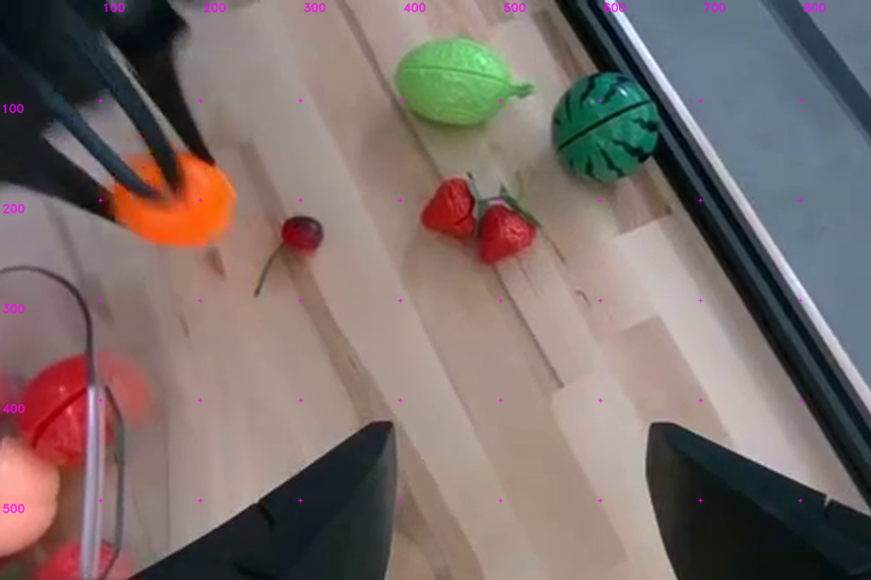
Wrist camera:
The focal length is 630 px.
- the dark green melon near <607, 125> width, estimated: 6 cm.
